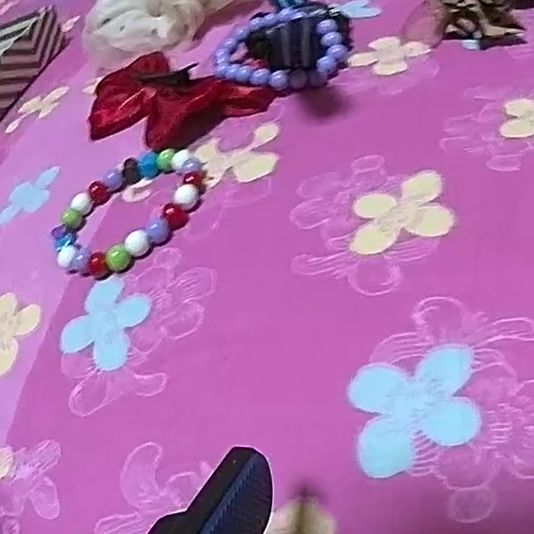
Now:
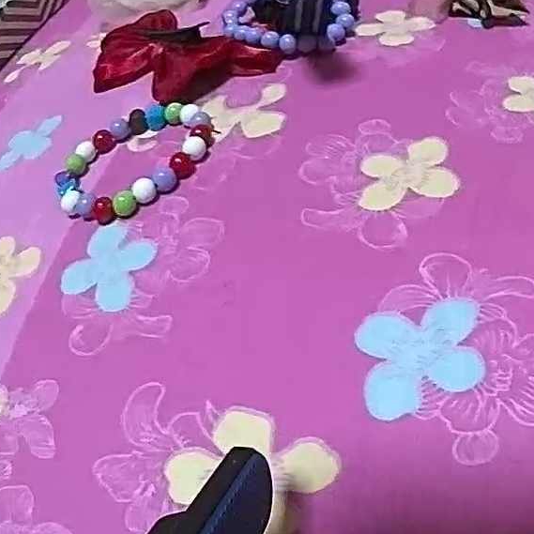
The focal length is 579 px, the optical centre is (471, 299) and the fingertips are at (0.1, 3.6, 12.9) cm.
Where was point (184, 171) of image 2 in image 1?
[176, 221]
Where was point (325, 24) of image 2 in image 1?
[315, 58]
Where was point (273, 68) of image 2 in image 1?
[265, 106]
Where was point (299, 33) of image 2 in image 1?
[290, 68]
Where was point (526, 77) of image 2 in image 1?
[524, 99]
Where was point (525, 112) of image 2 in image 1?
[523, 137]
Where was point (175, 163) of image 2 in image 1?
[167, 214]
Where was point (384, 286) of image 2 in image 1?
[378, 334]
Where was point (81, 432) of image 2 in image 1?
[83, 492]
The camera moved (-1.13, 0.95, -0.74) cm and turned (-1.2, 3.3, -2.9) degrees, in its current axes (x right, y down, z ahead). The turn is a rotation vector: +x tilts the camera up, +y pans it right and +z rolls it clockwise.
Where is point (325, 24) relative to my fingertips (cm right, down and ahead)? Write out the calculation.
In image 1: (315, 58)
Lens distortion: too large to triangulate
Depth ≈ 25.6 cm
Right of the camera ≈ -7.2 cm
Down from the camera ≈ -13.6 cm
From the fingertips = (right, down, depth) − fingertips = (-7.2, -13.6, 25.6) − (0.1, 3.6, 12.9) = (-7.3, -17.2, 12.7) cm
Would closing now pinch that exact spot? no
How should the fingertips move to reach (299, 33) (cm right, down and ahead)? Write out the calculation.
In image 1: (290, 68)
Lens distortion: too large to triangulate
Depth ≈ 25.3 cm
Right of the camera ≈ -8.4 cm
Down from the camera ≈ -13.0 cm
From the fingertips = (right, down, depth) − fingertips = (-8.4, -13.0, 25.3) − (0.1, 3.6, 12.9) = (-8.5, -16.6, 12.4) cm
Would closing now pinch that exact spot? no
